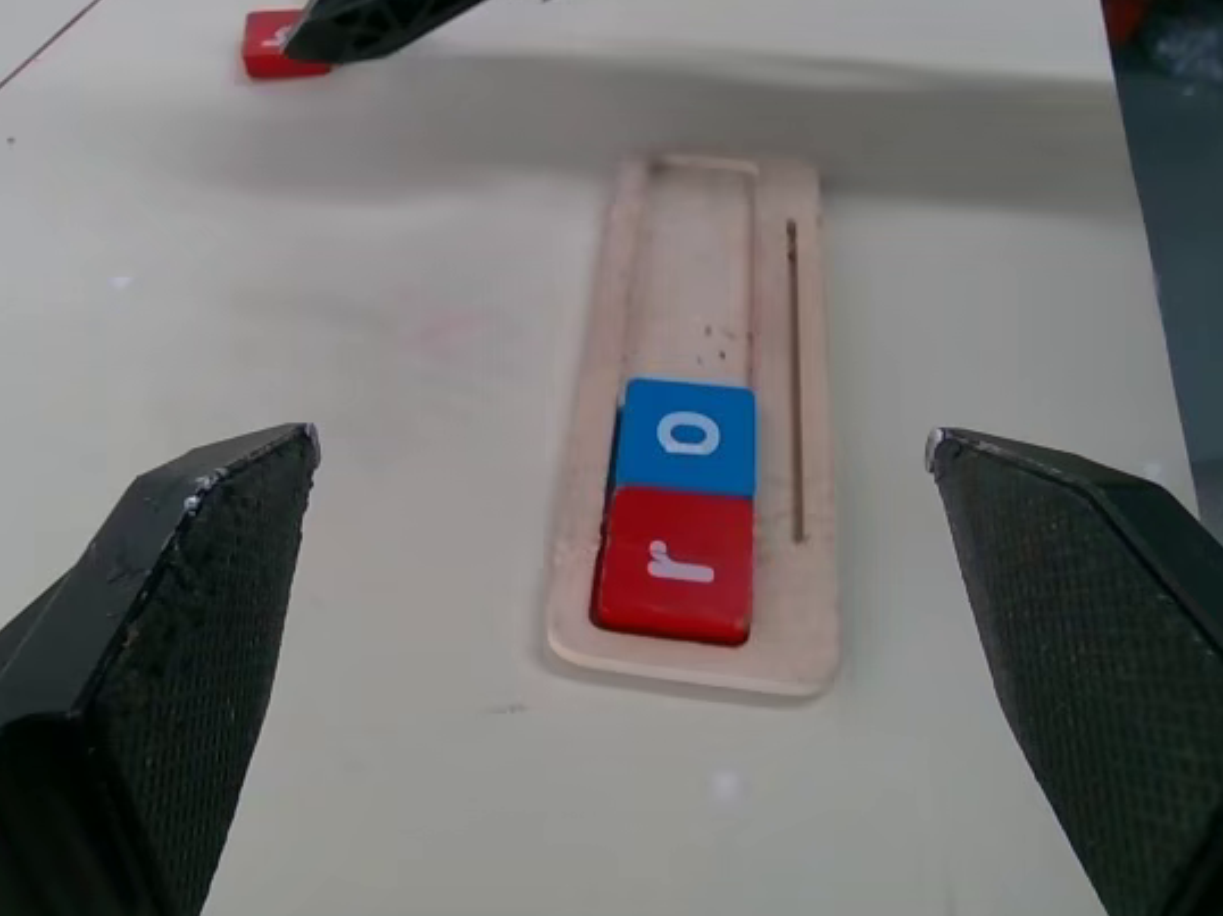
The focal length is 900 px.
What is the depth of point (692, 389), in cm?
21.0
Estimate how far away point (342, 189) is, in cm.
27.3
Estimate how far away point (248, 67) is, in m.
0.308
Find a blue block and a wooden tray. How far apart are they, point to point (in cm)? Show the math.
Blue block: pixel (687, 432), depth ≈ 20.3 cm
Wooden tray: pixel (708, 285), depth ≈ 24.1 cm
Difference in the image plane ≈ 4.0 cm
Depth difference = 24.1 - 20.3 = 3.8 cm
Straight-line distance = sqrt(difference in the image plane^2 + depth difference^2) = sqrt(4.0^2 + 3.8^2) = 5.5 cm
